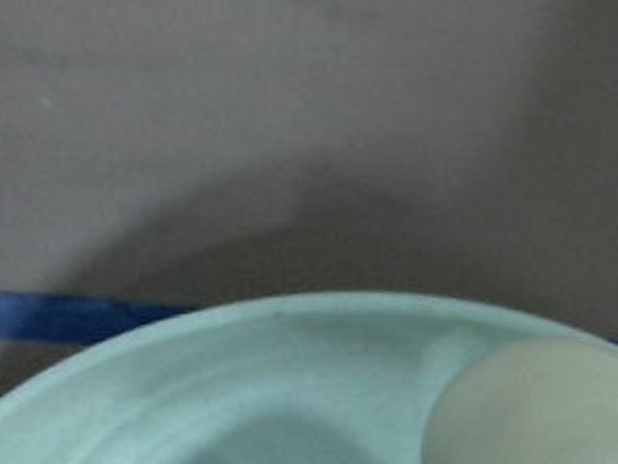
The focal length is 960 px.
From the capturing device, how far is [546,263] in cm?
17.4

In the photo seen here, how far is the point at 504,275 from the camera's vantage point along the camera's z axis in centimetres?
17.6

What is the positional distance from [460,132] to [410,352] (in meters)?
0.041

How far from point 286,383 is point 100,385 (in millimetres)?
33

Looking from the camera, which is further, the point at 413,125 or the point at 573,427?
the point at 413,125

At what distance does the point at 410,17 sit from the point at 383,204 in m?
0.034

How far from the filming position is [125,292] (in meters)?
0.187

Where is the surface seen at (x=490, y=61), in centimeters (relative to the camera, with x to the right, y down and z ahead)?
(3.1, -2.9, 16.1)

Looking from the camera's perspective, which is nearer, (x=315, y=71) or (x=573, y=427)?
(x=573, y=427)

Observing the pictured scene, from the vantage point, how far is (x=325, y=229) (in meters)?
0.177

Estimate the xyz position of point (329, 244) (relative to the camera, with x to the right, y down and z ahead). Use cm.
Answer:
(0.4, 0.2, 17.8)

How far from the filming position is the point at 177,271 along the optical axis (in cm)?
18.4

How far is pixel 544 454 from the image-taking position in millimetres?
137

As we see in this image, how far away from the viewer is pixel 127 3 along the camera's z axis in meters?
0.165

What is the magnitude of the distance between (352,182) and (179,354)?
0.042 metres

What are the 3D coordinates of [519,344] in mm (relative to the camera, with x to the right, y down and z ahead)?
(33, 18, 149)

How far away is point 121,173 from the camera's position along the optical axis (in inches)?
6.97

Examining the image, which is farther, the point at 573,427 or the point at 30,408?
the point at 30,408

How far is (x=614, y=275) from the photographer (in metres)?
0.174

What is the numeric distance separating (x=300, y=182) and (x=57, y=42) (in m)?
0.046
